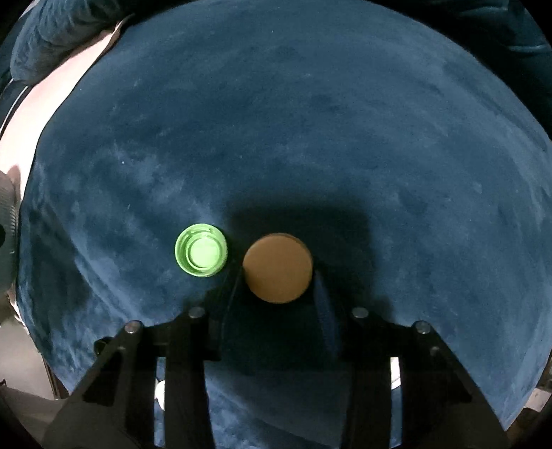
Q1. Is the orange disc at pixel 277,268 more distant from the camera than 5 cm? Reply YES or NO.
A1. YES.

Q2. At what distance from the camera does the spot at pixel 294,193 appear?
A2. Roughly 13.2 cm.

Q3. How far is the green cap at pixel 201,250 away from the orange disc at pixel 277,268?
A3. Roughly 4.4 cm.

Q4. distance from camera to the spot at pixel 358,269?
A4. Roughly 12.1 cm.

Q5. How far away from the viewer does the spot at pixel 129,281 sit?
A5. Roughly 12.3 cm.

